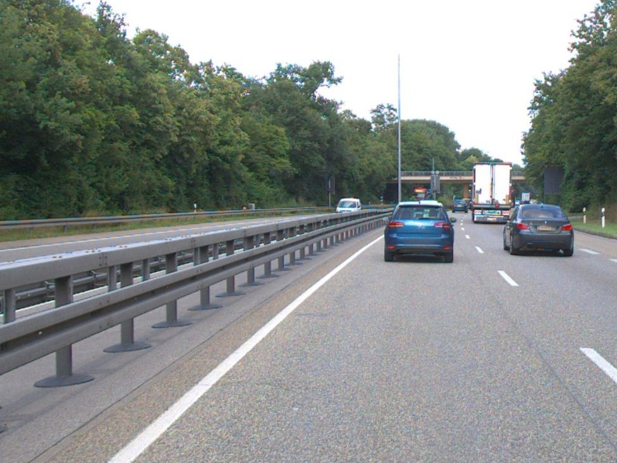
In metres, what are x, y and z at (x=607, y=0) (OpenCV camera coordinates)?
(19.04, -14.03, 63.19)

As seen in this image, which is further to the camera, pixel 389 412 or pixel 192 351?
pixel 192 351

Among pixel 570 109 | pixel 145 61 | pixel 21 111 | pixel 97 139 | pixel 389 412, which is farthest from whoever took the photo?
pixel 145 61

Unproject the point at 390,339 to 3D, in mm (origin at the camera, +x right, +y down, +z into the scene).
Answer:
(906, 1138, 11321)

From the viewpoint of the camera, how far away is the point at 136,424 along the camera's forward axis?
7.20m

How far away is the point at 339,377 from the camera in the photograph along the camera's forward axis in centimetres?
895

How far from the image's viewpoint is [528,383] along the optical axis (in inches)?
339

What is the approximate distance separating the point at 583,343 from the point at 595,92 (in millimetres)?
50188

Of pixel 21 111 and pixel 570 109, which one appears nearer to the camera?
pixel 21 111

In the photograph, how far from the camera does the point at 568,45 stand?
64.2 m

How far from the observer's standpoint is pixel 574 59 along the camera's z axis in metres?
64.8

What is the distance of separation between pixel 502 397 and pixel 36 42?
4279cm

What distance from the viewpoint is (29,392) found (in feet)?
28.9

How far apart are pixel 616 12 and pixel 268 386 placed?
53064 mm

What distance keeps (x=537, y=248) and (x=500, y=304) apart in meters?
13.8

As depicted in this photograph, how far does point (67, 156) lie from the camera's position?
5229cm

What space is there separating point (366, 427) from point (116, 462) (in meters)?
1.73

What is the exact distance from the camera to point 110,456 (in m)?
6.25

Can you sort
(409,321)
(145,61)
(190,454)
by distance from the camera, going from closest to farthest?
(190,454) < (409,321) < (145,61)

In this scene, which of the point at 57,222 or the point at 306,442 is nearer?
the point at 306,442

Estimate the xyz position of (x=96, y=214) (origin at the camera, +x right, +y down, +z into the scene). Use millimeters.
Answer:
(-10882, -872, 54399)

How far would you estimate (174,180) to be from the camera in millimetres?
77106

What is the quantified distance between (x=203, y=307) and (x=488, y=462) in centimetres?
928
